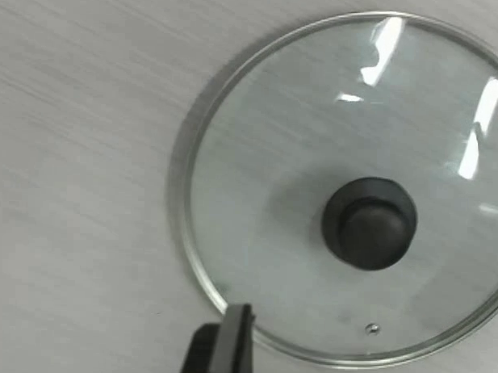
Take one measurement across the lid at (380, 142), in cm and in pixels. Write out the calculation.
Real size ≈ 25.2 cm
Opposite edges: (325, 363), (412, 15)
Apparent size = √((412 - 325)² + (363 - 15)²) = 359 px
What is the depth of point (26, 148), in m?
0.391
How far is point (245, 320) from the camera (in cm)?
14.7
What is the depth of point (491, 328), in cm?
44.7
